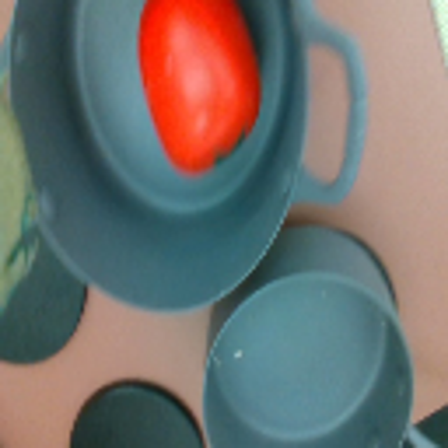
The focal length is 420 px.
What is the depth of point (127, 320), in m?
0.294
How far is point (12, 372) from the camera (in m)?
0.307
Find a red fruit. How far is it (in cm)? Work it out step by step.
Pixel: (197, 61)
Endpoints: (149, 92), (255, 70)
Size in the image = sqrt((255 - 149)^2 + (92 - 70)^2) = 108 px
Actual size: about 5.5 cm
Distance from the camera = focal length * actual size / size in the image = 420 * 5.5 / 108 = 21.4 cm
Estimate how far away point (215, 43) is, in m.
0.211
